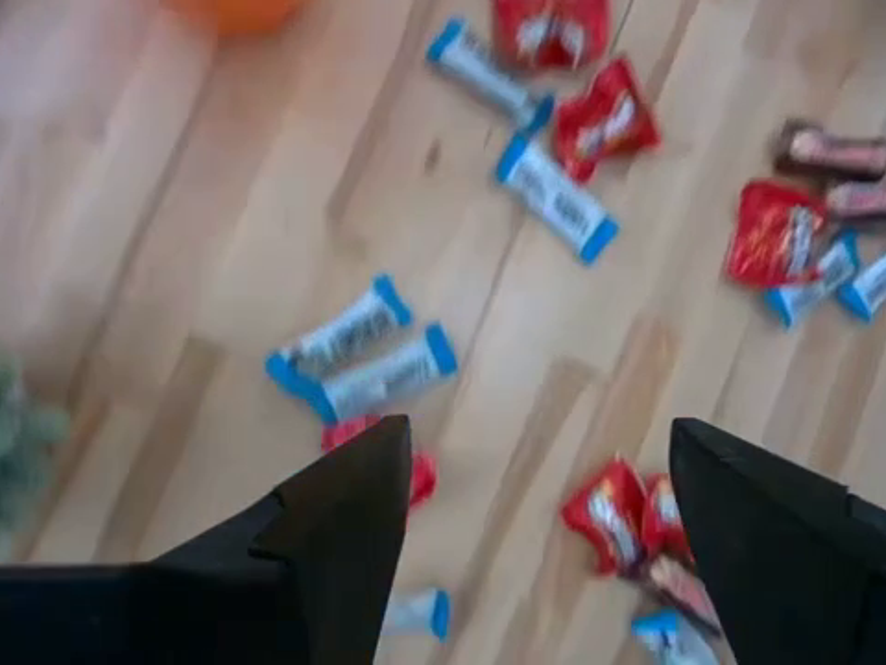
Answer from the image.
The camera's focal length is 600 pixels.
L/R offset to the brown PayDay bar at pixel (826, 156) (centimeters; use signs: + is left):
-23.4
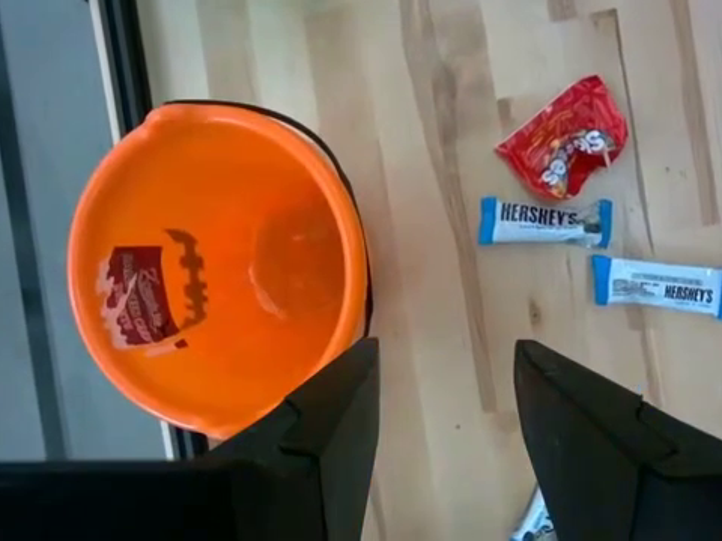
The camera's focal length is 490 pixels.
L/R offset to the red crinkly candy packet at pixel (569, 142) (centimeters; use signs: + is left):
-9.7
